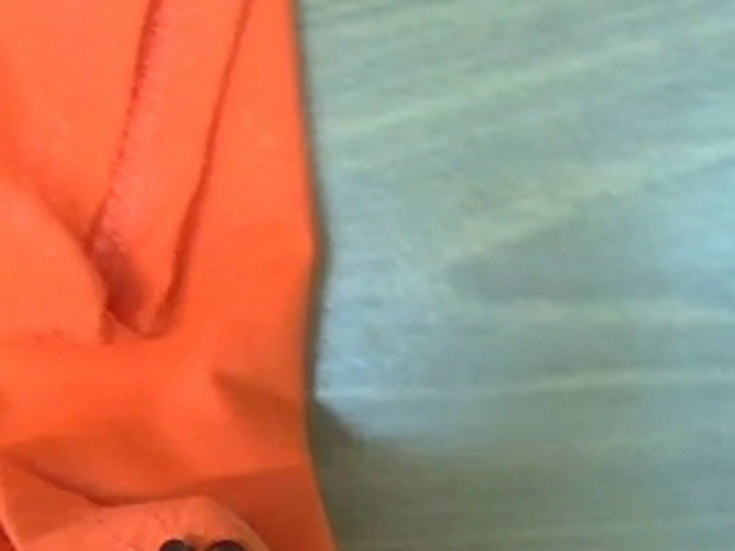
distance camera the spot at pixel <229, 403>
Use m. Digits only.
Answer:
0.20
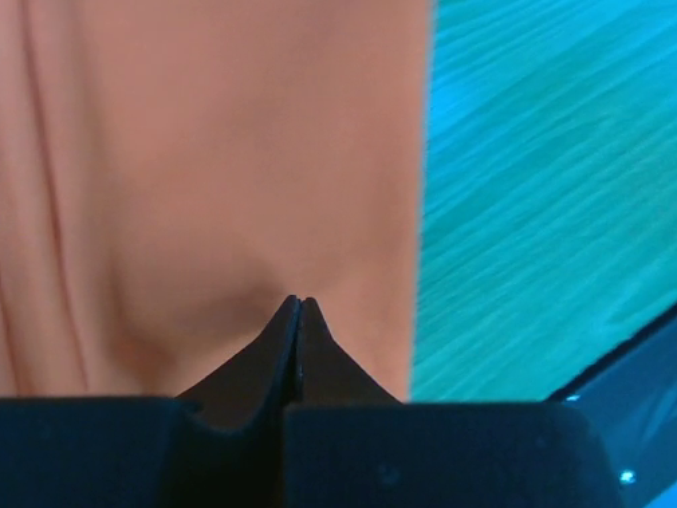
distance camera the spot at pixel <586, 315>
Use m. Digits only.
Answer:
0.23
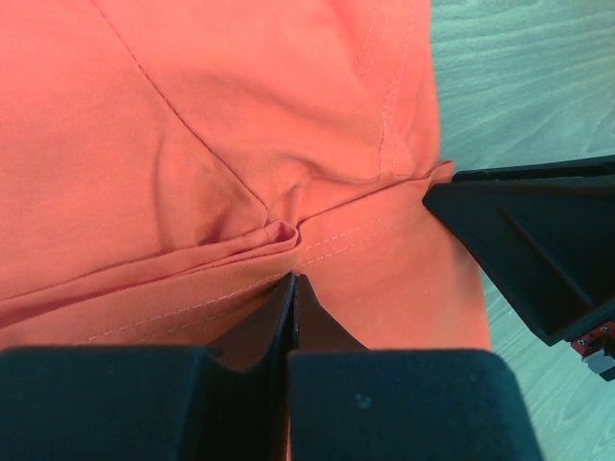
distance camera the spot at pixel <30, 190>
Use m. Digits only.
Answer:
0.10
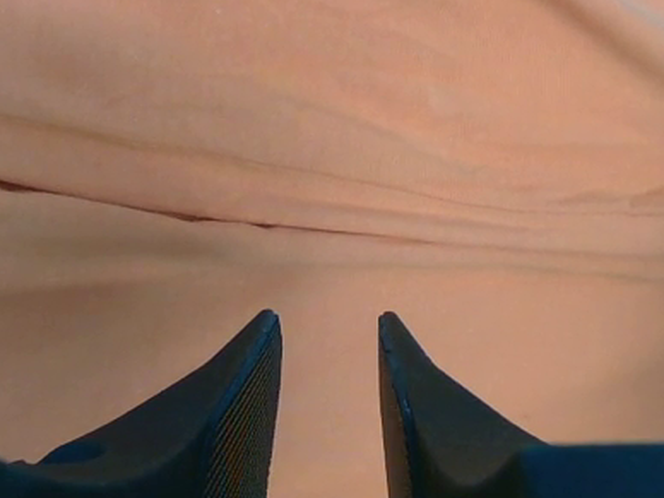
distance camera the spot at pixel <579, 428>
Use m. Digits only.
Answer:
0.29
